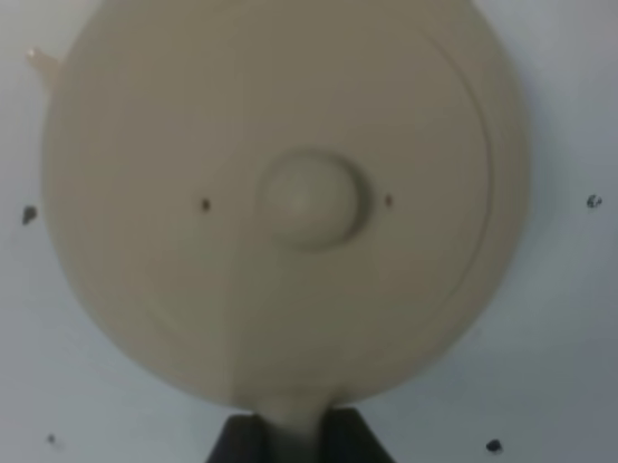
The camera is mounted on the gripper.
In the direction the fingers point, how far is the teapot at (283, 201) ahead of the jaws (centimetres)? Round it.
Approximately 5 cm.
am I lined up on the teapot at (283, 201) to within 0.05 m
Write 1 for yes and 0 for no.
1
